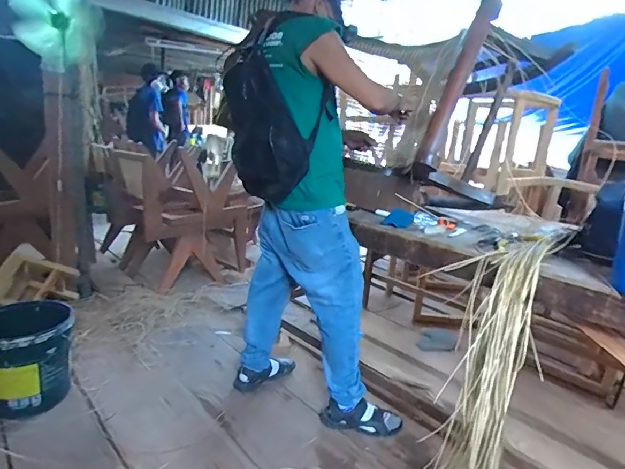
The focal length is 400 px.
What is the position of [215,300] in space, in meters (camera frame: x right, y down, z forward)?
(-0.571, 0.391, 2.409)

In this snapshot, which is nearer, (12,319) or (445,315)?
(12,319)

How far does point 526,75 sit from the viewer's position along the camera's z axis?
4.838 ft

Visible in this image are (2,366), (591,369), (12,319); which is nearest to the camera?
(2,366)

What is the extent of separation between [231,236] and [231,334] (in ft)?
3.324

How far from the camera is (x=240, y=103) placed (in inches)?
49.95

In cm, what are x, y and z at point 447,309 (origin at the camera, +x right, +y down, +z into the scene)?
(74.0, 40.8, 219.2)

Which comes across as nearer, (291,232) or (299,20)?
(299,20)

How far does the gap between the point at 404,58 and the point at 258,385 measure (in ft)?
4.965

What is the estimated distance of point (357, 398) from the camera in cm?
147.7

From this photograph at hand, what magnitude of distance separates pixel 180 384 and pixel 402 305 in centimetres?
136.0

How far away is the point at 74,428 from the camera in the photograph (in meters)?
1.458

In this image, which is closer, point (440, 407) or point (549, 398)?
point (440, 407)

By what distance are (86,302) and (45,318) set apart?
71.8 cm

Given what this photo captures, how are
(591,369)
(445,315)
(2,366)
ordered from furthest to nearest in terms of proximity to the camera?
(445,315)
(591,369)
(2,366)

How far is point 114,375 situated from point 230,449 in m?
0.659

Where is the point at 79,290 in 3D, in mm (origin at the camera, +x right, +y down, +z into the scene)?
(-1327, 319, 2339)

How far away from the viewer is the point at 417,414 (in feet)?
4.771

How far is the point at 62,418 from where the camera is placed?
148.4 cm

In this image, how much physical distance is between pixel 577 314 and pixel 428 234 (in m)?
0.458

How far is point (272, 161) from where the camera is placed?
136.9cm

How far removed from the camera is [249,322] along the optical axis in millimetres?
1665

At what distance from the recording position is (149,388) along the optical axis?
5.305 ft
